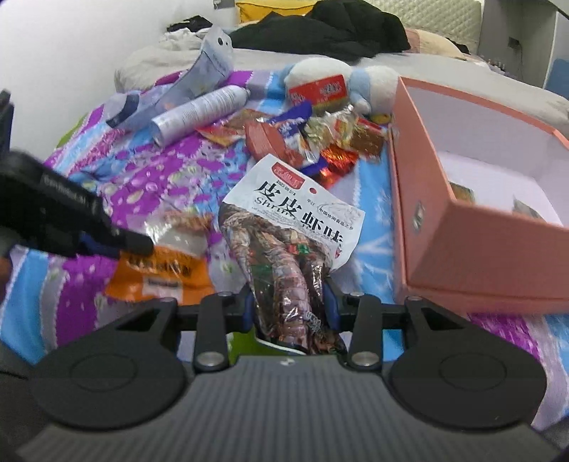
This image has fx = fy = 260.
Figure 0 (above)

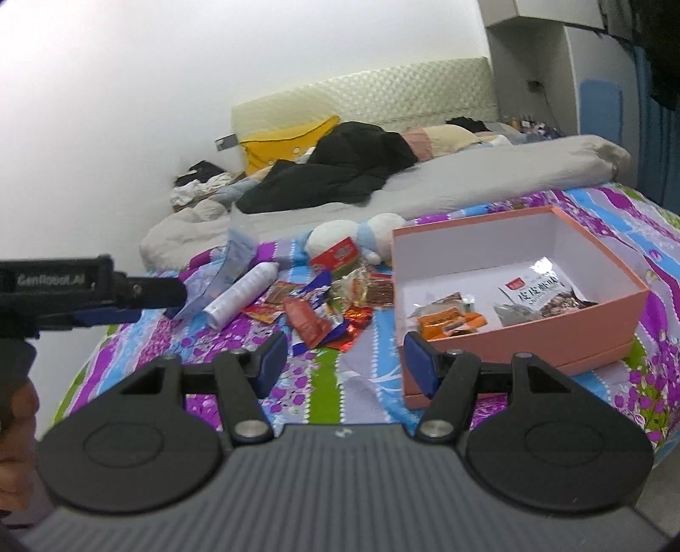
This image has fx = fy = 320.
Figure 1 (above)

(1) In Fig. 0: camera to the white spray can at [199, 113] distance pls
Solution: ~17.0 inches
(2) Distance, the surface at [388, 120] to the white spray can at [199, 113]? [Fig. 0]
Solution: ~13.8 inches
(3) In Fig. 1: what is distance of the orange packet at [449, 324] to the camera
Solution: ~16.4 inches
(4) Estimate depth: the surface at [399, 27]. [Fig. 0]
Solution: ~26.2 inches
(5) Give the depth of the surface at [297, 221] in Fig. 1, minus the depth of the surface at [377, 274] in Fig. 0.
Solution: 26.6 inches
